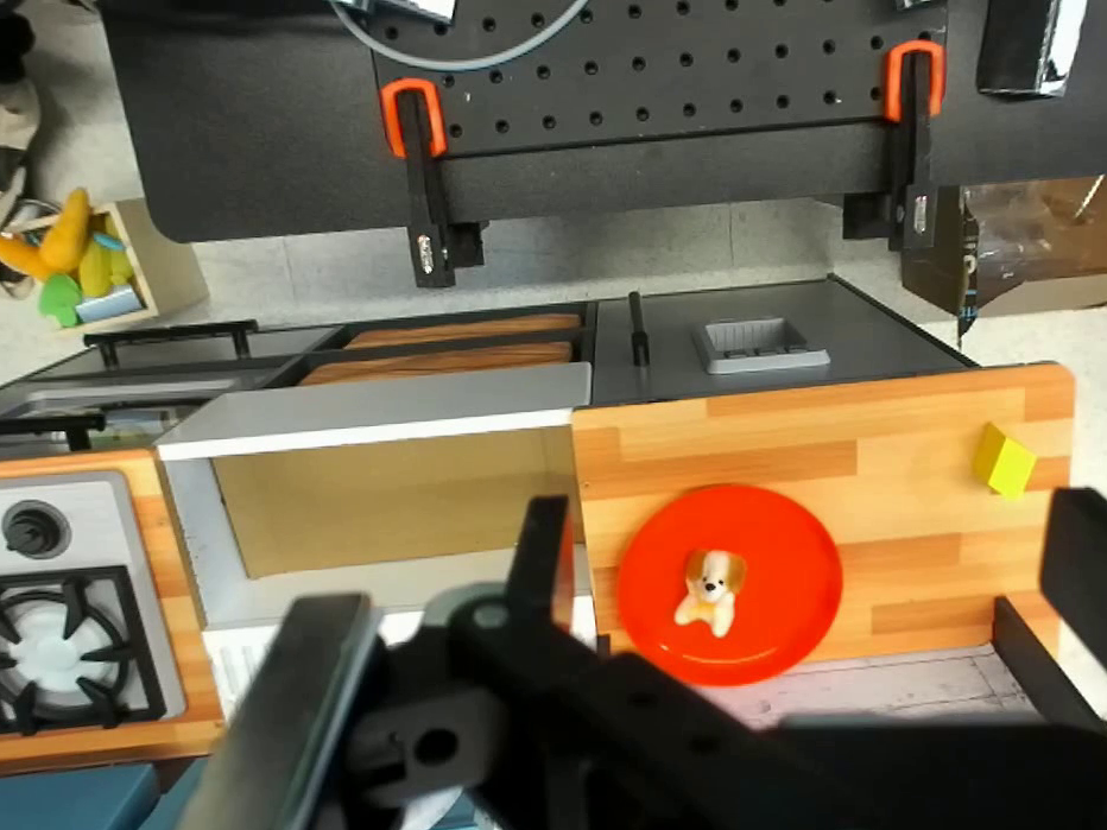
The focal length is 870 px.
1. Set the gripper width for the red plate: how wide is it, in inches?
6.9
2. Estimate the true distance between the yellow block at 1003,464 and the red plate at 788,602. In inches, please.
7.7
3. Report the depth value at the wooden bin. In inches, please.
43.4
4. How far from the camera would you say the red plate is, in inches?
27.5
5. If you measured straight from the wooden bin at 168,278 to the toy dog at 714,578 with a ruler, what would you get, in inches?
33.5
